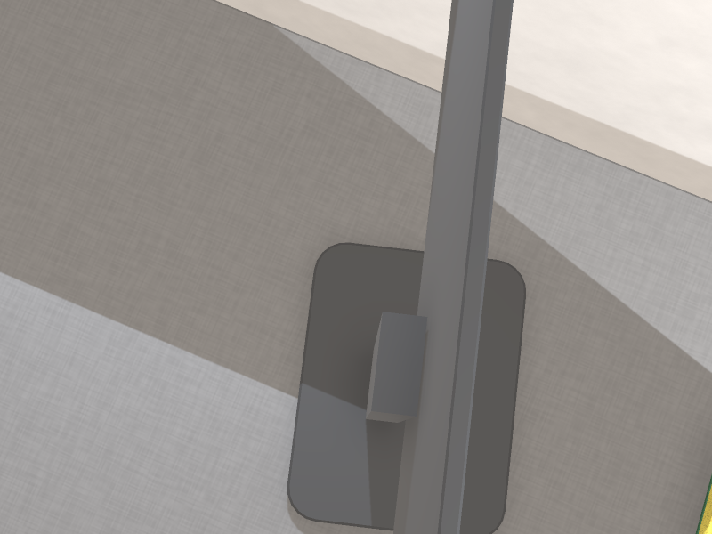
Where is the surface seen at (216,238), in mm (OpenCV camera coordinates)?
(-112, -23, 920)

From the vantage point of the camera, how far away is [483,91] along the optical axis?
44.1cm

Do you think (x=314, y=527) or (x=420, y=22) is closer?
(x=314, y=527)

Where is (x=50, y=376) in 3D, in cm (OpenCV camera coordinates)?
(-24.2, 8.7, 90.3)

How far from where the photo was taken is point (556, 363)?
2.972 ft

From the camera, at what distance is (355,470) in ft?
2.90

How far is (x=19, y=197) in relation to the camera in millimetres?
925

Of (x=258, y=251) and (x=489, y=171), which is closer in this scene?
(x=489, y=171)

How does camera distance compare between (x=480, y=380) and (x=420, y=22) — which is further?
(x=420, y=22)

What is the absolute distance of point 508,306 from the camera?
902mm

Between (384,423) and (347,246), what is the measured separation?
0.14 meters

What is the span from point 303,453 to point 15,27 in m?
0.42

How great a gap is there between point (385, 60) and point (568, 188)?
47.2 centimetres

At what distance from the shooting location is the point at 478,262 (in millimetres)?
430

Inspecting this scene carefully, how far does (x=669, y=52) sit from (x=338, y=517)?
498mm

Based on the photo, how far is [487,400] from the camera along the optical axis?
0.89 m

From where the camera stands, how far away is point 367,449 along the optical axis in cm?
88.6
